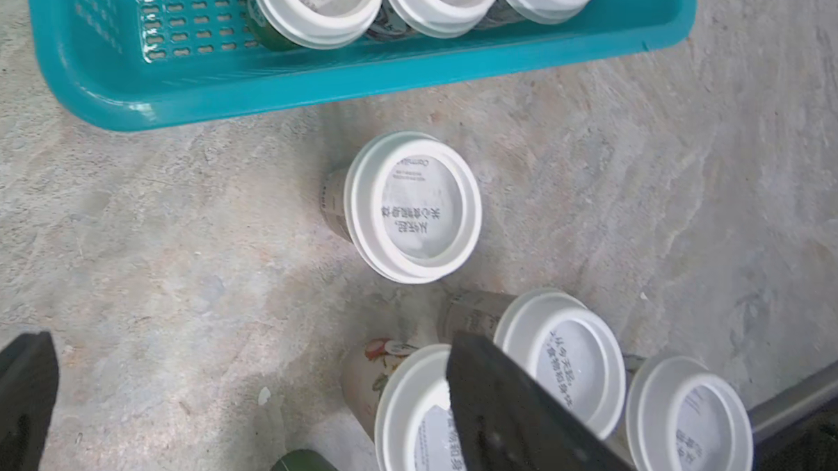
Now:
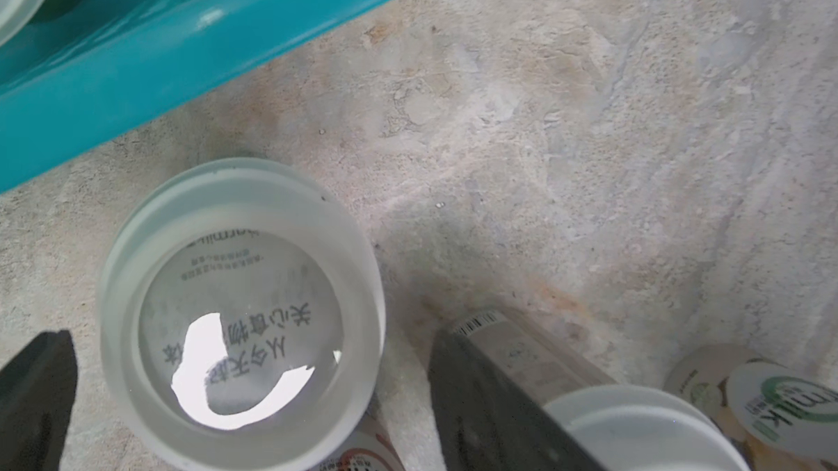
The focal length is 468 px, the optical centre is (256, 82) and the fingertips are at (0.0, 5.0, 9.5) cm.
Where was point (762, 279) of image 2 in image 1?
[596, 307]
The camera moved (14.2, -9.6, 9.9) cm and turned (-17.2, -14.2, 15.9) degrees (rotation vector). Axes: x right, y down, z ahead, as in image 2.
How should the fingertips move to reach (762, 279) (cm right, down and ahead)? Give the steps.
In image 1: (596, 307)
Lens distortion: small
With the camera's turn undone = (596, 307) rotated by (17.2, 14.2, -15.9) degrees = (821, 55)
Parallax in y = 55 - 279 = -224 px
Pixels from centre = 55 - 82 = -27 px
Depth = (focal length × move down - pixels from centre × move ahead) / parallax = (468 × (-9.6) - (-27) × 9.9) / (-224) = (-4492.8 - (-267.3)) / (-224) = -4225.5 / (-224) = 18.9 cm
Right of the camera ≈ 20.6 cm
Down from the camera ≈ 7.4 cm
From the fingertips = (right, down, depth) - fingertips = (20.6, 7.4, 18.9) - (0.0, 5.0, 9.5) = (20.6, 2.4, 9.4) cm
Between the fingers? no
